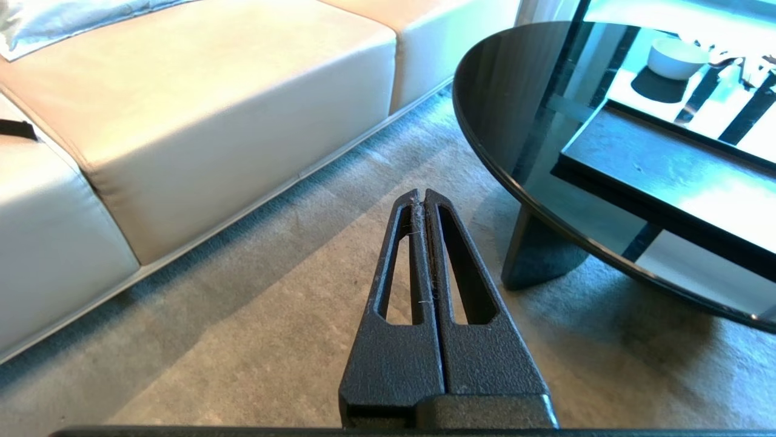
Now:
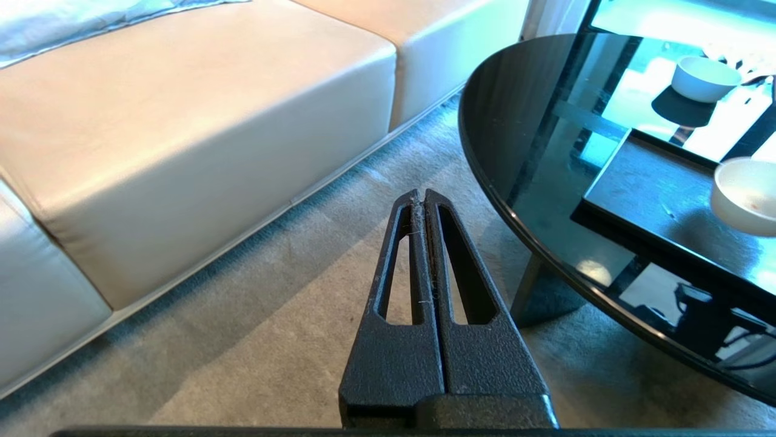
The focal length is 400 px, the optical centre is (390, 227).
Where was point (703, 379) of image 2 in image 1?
[679, 335]
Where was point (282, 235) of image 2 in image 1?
[290, 208]
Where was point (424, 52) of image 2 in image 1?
[422, 39]
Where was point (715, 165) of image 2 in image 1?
[680, 129]
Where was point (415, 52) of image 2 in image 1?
[414, 38]
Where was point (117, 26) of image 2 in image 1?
[142, 12]
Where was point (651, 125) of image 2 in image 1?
[627, 98]
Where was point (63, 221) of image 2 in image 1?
[105, 174]
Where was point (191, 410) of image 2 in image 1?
[210, 358]
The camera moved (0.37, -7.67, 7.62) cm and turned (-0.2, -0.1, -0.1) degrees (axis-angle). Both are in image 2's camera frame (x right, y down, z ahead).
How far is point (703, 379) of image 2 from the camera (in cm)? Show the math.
In image 1: (679, 335)
Lens distortion: small
With the camera's turn undone = (679, 335) rotated by (0.2, 0.1, 0.1) degrees = (680, 334)
Shift in y = 334 - 379 = -45 px
Pixels from centre = 334 - 227 = 107 px
Depth = (focal length × move down - pixels from centre × move ahead) / shift = (400 × (-7.67) - 107 × 7.62) / (-45) = (-3068 - 815.34) / (-45) = -3883.34 / (-45) = 86.3 cm
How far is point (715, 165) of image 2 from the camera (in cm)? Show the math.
In image 1: (680, 129)
Lens distortion: small
With the camera's turn undone = (680, 129) rotated by (0.2, 0.1, 0.1) degrees = (681, 128)
Shift in y = 128 - 165 = -37 px
Pixels from centre = 128 - 227 = -99 px
Depth = (focal length × move down - pixels from centre × move ahead) / shift = (400 × (-7.67) - (-99) × 7.62) / (-37) = (-3068 - (-754.38)) / (-37) = -2313.62 / (-37) = 62.5 cm
